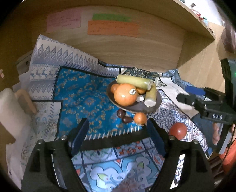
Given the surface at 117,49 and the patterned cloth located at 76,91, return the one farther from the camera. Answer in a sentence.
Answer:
Comparing the surface at 117,49 with the patterned cloth located at 76,91, the object at greater depth is the surface at 117,49.
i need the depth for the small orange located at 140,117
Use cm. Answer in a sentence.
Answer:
In this image, the depth of the small orange located at 140,117 is roughly 21.1 centimetres.
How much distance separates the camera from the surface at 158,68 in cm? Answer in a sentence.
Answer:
From the viewpoint of this photo, the surface at 158,68 is 45.9 centimetres away.
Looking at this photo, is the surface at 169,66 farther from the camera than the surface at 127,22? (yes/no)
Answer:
yes
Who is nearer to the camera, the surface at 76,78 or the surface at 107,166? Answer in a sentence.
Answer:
Depth-wise, of the surface at 76,78 and the surface at 107,166, the nearer is the surface at 107,166.
